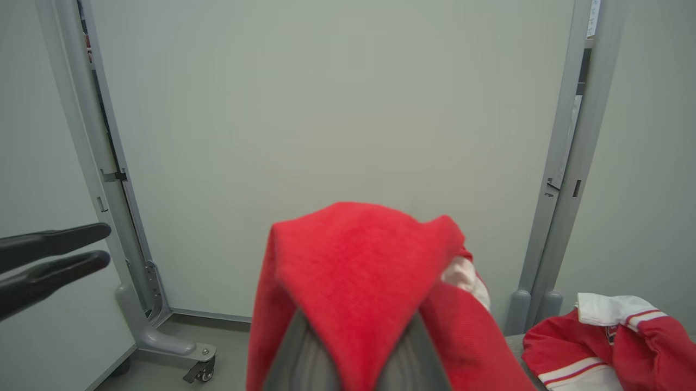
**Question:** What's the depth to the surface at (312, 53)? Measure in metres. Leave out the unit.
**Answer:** 0.512

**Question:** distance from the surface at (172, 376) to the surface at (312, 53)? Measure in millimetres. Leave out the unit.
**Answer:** 850

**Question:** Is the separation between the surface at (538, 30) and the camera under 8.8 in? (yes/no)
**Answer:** No.

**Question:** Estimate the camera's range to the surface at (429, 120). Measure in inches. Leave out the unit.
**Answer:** 20.8

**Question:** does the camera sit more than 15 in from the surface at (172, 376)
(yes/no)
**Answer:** Yes.

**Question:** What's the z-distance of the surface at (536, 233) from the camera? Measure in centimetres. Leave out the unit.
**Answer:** 56.5

